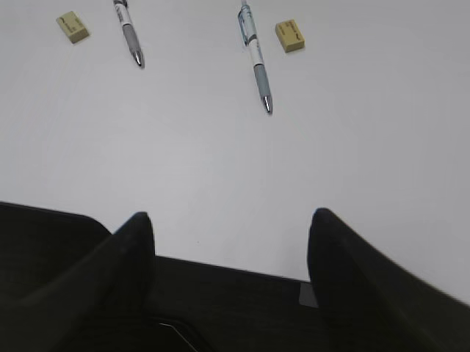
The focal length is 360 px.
With respect to the fingers, the yellow eraser seen at 288,32 is located on the right.
In the pointing direction, the distance still to close between the jaws and the yellow eraser seen at 288,32 is 0.305m.
Measured against the claw, the pen seen at 245,17 lies right.
Moving straight along its axis, the tool tip reaches the level of the pen seen at 245,17 after 0.327m.
